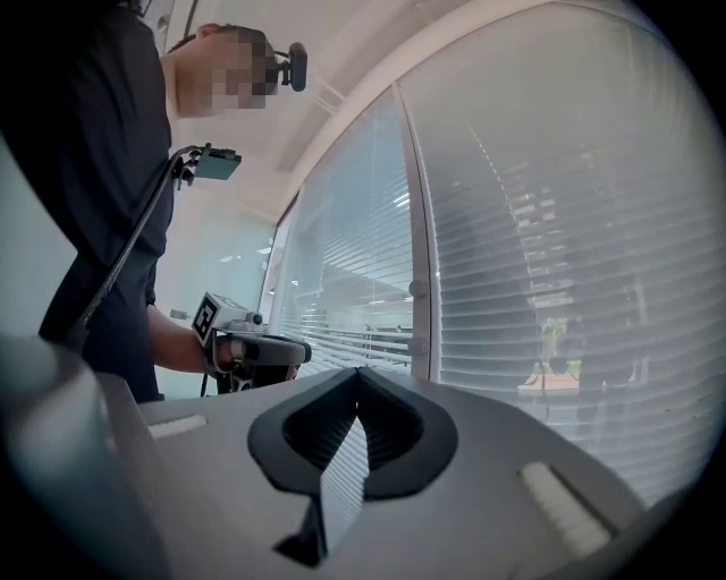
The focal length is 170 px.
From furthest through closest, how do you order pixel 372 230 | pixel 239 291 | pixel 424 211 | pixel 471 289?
pixel 239 291
pixel 372 230
pixel 424 211
pixel 471 289

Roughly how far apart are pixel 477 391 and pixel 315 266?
2.231ft

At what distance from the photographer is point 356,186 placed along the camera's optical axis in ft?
2.042

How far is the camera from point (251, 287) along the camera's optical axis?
174.9cm

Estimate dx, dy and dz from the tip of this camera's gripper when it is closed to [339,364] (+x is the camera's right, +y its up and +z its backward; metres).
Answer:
(-0.050, -0.178, -0.349)

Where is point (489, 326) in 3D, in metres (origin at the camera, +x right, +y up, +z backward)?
(0.174, -0.060, -0.195)

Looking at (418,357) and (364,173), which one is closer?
(418,357)

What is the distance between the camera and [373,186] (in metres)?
0.534

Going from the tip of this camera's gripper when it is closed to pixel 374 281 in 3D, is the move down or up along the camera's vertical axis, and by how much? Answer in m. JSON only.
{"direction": "up", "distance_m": 0.056}

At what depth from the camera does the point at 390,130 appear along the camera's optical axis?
53.7 cm

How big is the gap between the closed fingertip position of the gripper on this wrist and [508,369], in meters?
0.208

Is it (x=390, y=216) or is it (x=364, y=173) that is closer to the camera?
(x=390, y=216)

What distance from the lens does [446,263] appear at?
272 millimetres

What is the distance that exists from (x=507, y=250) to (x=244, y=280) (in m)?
2.135

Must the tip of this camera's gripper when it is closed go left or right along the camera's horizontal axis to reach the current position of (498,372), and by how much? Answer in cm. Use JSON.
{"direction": "right", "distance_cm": 18.4}

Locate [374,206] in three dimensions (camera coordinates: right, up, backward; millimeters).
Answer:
(46, 233, -500)

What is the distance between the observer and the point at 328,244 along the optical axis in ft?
2.232

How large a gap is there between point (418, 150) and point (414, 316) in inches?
17.31

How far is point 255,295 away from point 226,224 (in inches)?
35.74

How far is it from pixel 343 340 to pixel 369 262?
231mm

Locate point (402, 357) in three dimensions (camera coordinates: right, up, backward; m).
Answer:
(0.080, -0.141, -0.304)

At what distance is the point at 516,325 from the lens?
16.9 centimetres

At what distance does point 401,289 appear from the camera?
0.349 meters

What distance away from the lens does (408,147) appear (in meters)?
0.413

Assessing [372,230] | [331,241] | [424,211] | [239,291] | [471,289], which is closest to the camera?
[471,289]

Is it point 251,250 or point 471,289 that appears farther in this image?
point 251,250

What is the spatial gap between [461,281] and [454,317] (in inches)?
2.26
